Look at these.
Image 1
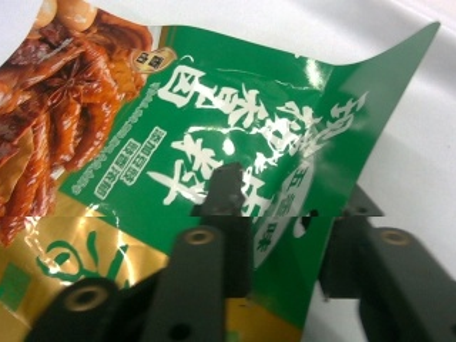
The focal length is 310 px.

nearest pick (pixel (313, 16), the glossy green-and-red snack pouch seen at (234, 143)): glossy green-and-red snack pouch seen at (234, 143)
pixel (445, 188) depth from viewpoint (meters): 0.126
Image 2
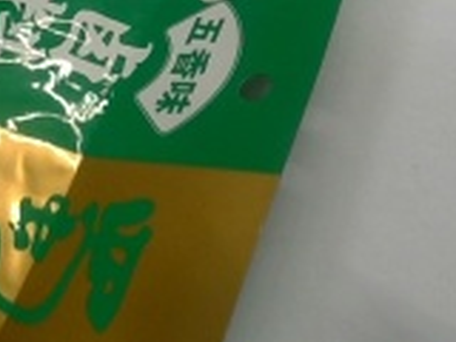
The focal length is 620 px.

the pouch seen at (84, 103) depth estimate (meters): 0.156
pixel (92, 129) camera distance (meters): 0.152
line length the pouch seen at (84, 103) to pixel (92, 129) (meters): 0.009
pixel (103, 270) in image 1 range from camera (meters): 0.120
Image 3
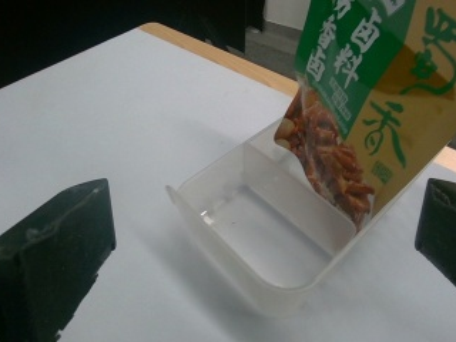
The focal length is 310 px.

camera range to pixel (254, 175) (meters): 0.317
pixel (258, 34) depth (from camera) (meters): 1.869
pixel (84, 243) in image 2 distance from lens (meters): 0.138
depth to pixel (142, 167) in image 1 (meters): 0.133
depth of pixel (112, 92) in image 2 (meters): 0.157
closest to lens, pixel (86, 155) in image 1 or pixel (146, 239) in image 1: pixel (146, 239) in image 1
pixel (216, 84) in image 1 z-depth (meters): 0.145
